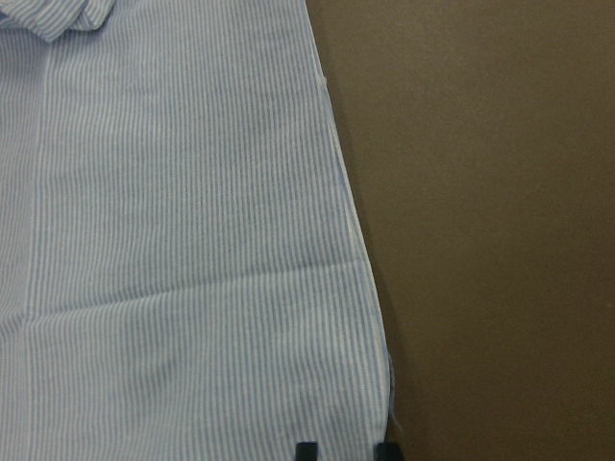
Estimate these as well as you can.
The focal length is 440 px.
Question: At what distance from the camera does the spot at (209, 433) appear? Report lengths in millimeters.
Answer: 170 mm

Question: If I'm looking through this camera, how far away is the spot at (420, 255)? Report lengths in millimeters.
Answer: 177 mm

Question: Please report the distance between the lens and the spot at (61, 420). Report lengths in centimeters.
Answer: 18.9 cm

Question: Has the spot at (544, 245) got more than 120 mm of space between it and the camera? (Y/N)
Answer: Y

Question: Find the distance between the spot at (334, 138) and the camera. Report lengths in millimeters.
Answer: 199 mm

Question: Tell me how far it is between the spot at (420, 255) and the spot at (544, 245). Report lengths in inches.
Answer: 1.8 in

